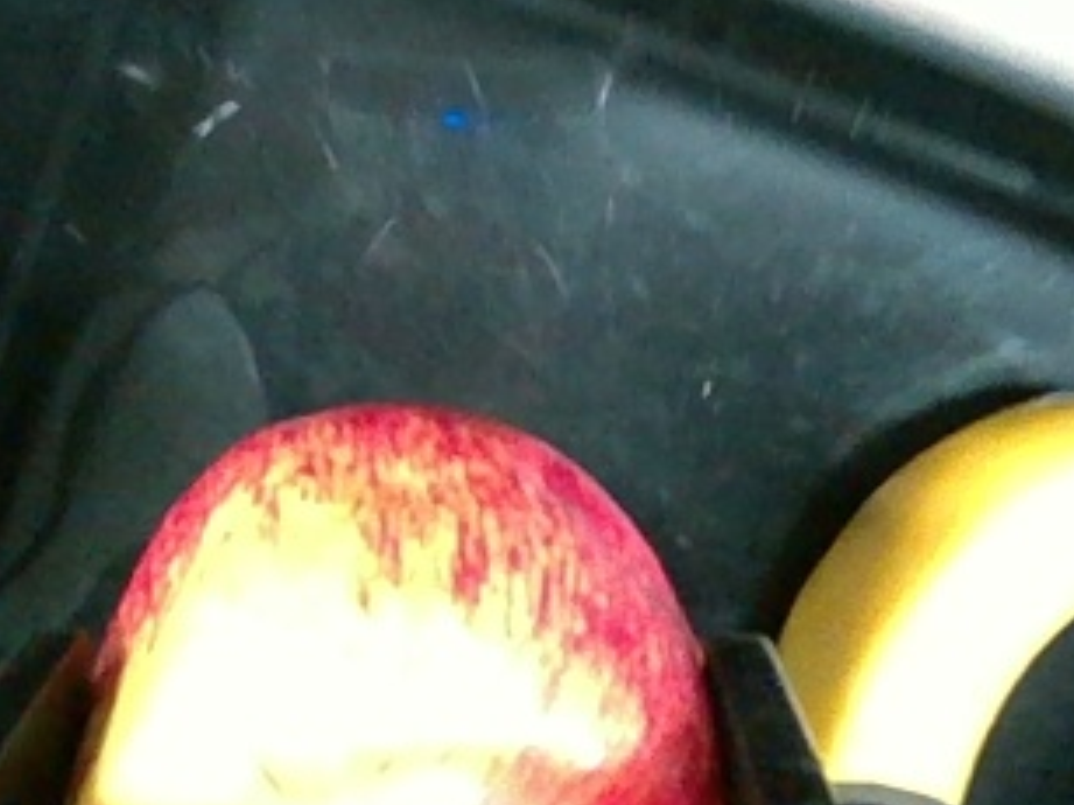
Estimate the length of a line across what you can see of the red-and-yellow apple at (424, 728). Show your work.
Real size ≈ 5.7 cm
Edge pixels: (96, 728), (715, 728)
Size in the image = 715 - 96 = 619 px
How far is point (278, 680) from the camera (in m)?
0.114
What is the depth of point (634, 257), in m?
0.276
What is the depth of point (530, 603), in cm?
12.1
